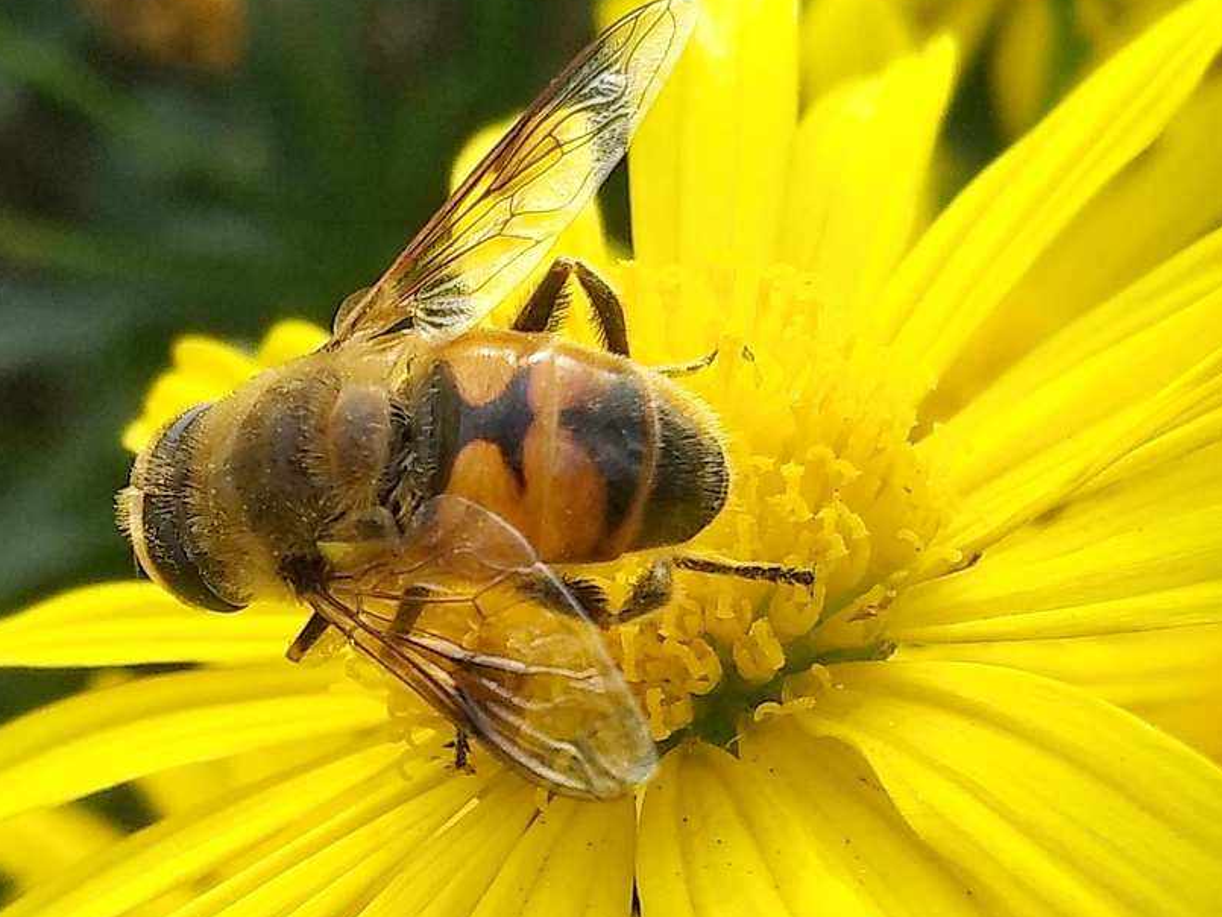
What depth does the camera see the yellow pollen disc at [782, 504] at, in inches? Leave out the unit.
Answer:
4
